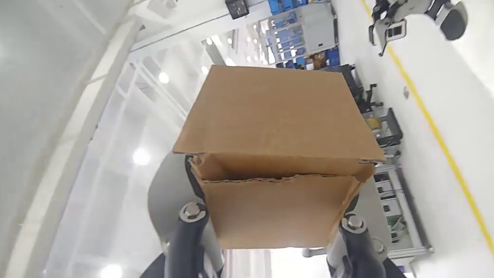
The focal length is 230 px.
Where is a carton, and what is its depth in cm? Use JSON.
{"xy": [276, 136], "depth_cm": 9.4}
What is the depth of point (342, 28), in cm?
494.2
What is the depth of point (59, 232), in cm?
394.3
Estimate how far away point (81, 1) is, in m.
5.238
